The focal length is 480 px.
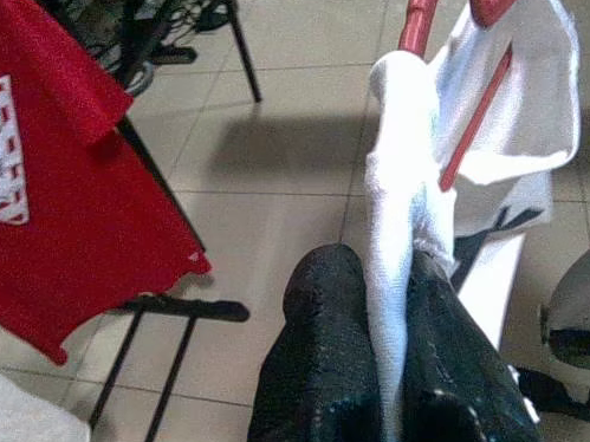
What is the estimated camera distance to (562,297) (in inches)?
23.49

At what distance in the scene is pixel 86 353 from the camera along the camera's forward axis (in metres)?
1.192

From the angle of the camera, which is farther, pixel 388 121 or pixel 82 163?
pixel 82 163

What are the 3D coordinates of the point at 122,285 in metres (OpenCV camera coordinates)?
(-0.337, 0.127, 0.971)

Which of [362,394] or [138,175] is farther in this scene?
[138,175]

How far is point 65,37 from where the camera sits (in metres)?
0.675

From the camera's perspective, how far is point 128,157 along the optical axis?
32.26 inches

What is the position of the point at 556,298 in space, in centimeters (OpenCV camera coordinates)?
(34.7, 10.3, 61.4)

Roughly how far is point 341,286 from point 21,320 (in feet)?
3.154

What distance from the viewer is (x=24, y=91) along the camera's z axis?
68.4cm

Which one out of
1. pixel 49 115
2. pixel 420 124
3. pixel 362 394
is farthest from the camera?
pixel 49 115

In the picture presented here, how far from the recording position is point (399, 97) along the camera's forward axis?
0.081m

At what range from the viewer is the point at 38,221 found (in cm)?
80.7

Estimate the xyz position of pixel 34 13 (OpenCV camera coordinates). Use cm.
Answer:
(-32.8, -26.3, 63.8)

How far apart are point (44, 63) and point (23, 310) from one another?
1.466 ft

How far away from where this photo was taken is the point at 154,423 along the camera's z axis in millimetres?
1035

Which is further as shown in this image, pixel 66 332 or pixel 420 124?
pixel 66 332

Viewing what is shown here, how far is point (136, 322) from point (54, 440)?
456mm

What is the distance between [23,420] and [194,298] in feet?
1.723

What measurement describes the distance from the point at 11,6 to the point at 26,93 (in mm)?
115

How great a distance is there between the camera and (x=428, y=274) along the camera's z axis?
0.070 m

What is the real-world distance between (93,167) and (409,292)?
0.807 metres

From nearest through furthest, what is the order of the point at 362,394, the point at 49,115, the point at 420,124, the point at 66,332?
the point at 362,394 → the point at 420,124 → the point at 49,115 → the point at 66,332
